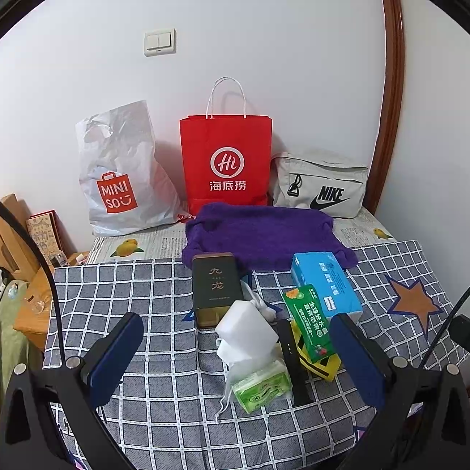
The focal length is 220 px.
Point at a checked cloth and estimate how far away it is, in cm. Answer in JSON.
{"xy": [124, 289], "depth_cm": 40.2}
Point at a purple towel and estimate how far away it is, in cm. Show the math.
Pixel: (261, 231)
Edges: (185, 237), (349, 247)
Apparent size = sqrt((349 - 185)**2 + (247 - 237)**2) = 164 px
Real size ~ 38.3 cm
Depth = focal length * real size / apparent size = 220 * 38.3 / 164 = 51.4 cm
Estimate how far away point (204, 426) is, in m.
0.228
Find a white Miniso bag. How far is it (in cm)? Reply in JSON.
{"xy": [120, 174], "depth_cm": 41.7}
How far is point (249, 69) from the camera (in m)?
0.490
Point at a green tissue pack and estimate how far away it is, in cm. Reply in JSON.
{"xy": [261, 387], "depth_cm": 24.0}
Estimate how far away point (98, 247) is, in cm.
51.0
